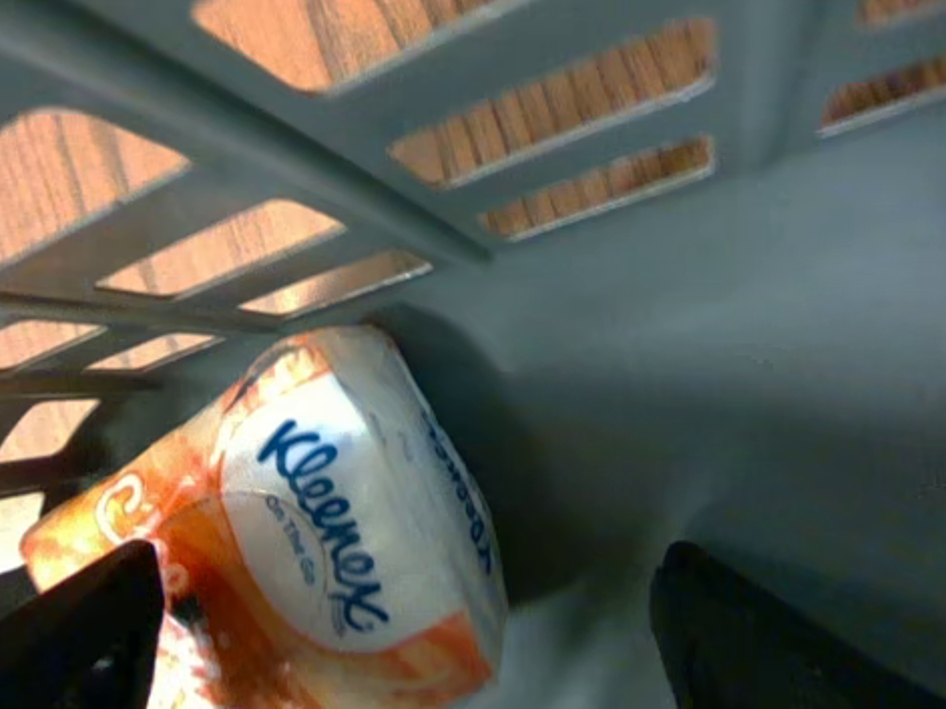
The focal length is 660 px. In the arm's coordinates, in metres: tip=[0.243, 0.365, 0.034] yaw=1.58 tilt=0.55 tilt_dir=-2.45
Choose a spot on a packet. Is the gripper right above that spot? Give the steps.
Packet: pixel (304, 501)
Where the gripper would land: (402, 579)
Gap right in the picture ≈ -0.010 m
Gap up in the picture ≈ 0.013 m
Picture right, in the arm's axes = (cos(yaw), sin(yaw)) = (cos(1.58), sin(1.58)) = (-0.009, 1.000)
Picture up, in the arm's axes = (-sin(yaw), cos(yaw)) = (-1.000, -0.009)
Move = gap right × picture right + gap up × picture up = -0.010 × (-0.009, 1.000) + 0.013 × (-1.000, -0.009) = (-0.013, -0.010) m
New position = tip + move = (0.243, 0.365) + (-0.013, -0.010) = (0.230, 0.355) m
Distance to move = √((-0.013)² + (-0.010)²) = 0.016 m
Lined up (within 0.02 m)? 0.016 < 0.02, so yes
